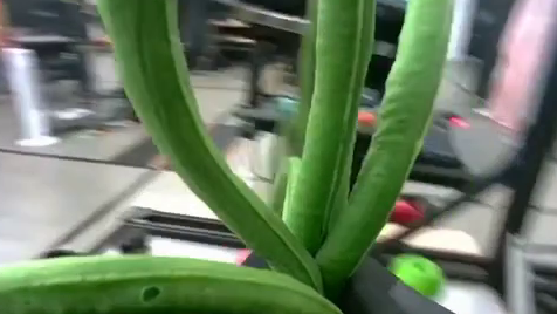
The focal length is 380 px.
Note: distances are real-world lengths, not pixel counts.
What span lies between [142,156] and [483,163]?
9.813ft

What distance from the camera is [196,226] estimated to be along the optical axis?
0.79 meters

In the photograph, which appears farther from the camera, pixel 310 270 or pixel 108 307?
pixel 310 270

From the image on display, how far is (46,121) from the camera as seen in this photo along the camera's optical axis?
3.66 meters

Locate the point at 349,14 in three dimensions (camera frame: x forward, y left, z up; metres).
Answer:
(0.079, -0.014, 0.029)

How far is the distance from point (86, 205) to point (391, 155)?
2.87 m

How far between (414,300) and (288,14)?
0.24m

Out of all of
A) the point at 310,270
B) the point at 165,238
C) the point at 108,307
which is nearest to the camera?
the point at 108,307

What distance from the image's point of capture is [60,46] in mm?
3690

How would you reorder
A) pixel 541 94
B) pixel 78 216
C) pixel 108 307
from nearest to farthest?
pixel 108 307 → pixel 541 94 → pixel 78 216

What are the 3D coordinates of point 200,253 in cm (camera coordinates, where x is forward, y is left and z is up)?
(72.2, 15.1, -18.8)

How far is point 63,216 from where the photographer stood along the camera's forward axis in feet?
7.99

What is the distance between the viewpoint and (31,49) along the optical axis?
11.412 feet

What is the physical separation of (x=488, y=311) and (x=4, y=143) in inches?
175.17

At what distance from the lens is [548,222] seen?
266.5cm

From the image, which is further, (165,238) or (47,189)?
(47,189)

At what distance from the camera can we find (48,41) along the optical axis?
3.59 metres

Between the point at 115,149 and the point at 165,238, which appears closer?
the point at 165,238

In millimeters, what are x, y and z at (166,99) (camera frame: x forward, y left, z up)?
(65, 19, 10)

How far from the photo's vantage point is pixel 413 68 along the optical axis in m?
0.08

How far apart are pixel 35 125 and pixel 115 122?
2.681 ft

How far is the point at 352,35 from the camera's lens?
8.0 centimetres

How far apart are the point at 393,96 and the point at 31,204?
3.06 m
